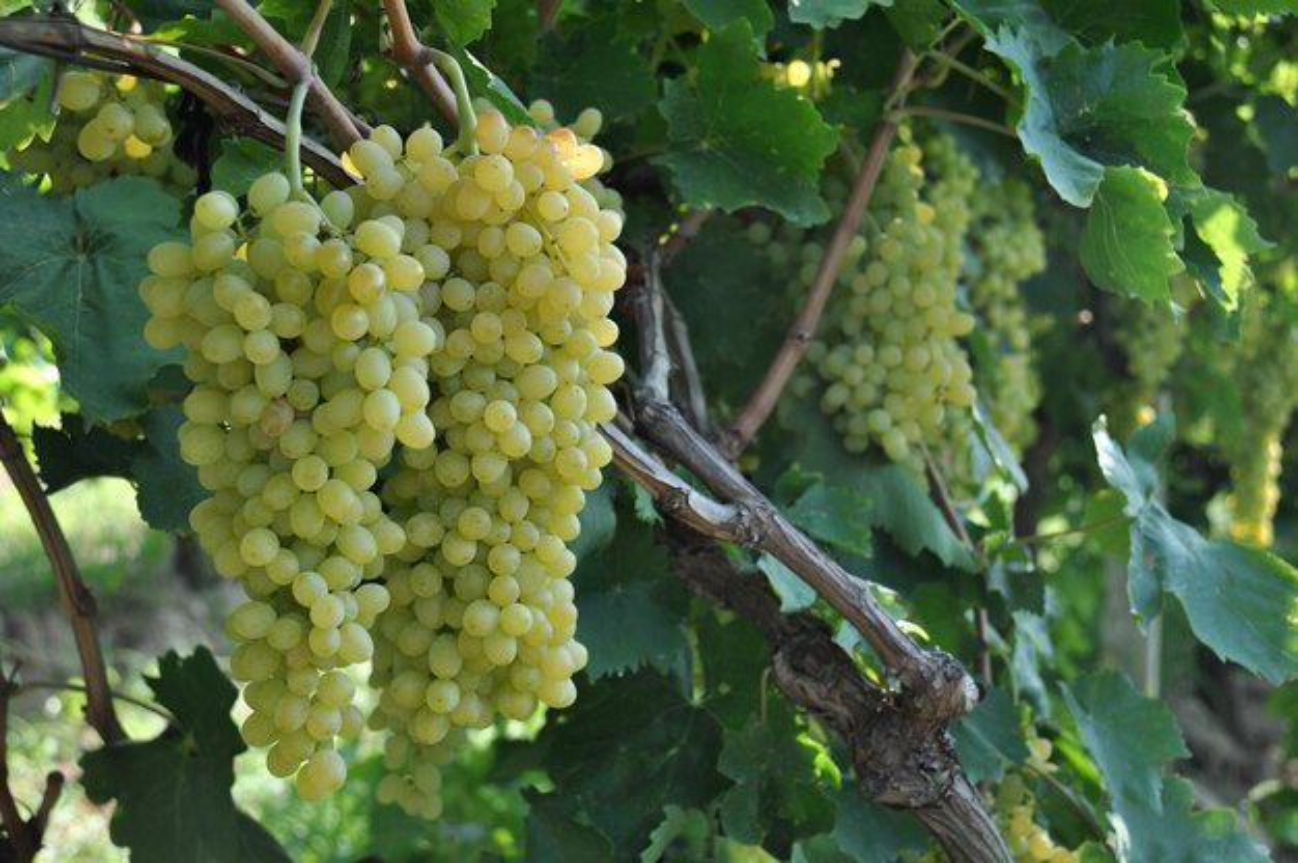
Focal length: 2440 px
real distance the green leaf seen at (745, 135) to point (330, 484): 31 cm
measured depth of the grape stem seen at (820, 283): 108 cm
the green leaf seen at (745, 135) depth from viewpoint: 100 cm
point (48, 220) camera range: 89 cm
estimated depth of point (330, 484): 76 cm
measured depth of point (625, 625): 101 cm
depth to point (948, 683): 94 cm
